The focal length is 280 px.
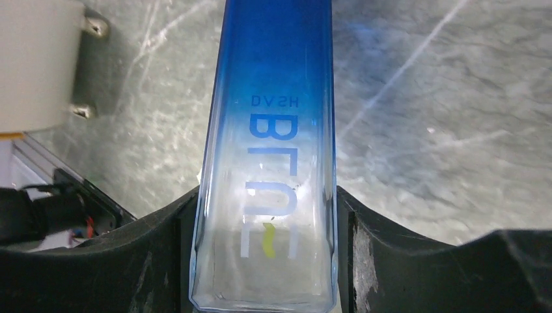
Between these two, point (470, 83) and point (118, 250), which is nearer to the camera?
point (118, 250)

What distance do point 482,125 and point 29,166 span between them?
30.07 inches

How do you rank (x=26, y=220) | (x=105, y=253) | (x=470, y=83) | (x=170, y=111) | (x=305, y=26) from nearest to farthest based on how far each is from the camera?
1. (x=105, y=253)
2. (x=305, y=26)
3. (x=470, y=83)
4. (x=170, y=111)
5. (x=26, y=220)

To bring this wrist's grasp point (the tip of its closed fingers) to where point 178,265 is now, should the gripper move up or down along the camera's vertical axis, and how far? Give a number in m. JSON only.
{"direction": "down", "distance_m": 0.020}

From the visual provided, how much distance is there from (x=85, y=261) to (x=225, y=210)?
66 mm

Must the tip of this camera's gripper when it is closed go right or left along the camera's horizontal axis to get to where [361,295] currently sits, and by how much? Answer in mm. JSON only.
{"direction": "right", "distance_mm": 31}

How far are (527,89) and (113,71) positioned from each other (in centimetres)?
47.1

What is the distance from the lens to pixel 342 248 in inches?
4.48

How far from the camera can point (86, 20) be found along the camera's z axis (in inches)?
15.04

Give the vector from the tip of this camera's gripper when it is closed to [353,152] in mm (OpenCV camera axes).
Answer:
(69, -21, 99)

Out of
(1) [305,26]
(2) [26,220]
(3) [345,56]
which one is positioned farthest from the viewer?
(2) [26,220]

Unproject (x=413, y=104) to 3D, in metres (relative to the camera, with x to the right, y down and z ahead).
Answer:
(0.104, -0.040, 0.221)

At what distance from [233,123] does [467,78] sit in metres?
0.177

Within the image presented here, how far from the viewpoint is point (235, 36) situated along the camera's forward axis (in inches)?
5.52

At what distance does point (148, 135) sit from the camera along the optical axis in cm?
38.4

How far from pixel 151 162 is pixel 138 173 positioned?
1.34 inches

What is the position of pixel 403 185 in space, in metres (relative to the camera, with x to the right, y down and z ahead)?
(0.100, 0.025, 0.231)

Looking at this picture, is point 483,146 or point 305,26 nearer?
point 305,26

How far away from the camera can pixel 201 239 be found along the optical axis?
0.376 feet

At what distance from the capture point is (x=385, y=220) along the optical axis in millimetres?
94

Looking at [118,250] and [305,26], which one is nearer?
[118,250]

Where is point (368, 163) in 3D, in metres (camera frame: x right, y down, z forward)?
(0.076, 0.008, 0.243)

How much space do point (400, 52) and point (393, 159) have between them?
3.35 inches

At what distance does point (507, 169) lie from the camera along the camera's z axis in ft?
0.644

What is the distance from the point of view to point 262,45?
139 millimetres

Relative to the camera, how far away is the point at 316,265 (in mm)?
110

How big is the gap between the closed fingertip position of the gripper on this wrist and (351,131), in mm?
125
